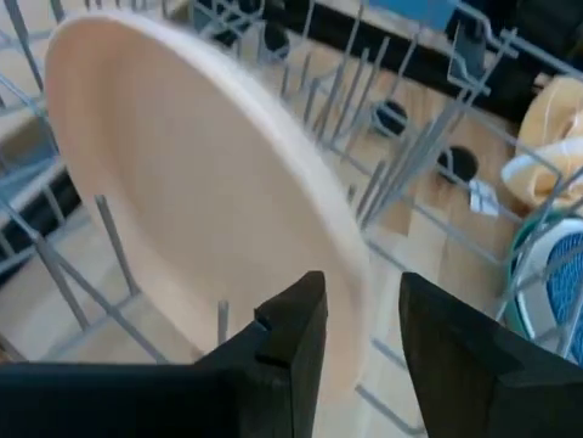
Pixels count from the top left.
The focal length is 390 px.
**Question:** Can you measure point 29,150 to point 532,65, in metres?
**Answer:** Somewhere around 0.56 m.

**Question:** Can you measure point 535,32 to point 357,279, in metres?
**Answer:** Somewhere around 0.49 m.

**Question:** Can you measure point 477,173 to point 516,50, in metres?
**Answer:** Somewhere around 0.18 m.

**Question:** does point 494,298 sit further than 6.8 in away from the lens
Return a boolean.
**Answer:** true

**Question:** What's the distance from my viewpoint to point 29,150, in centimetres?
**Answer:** About 33 cm.

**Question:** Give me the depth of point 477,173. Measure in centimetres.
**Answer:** It's about 45 cm away.

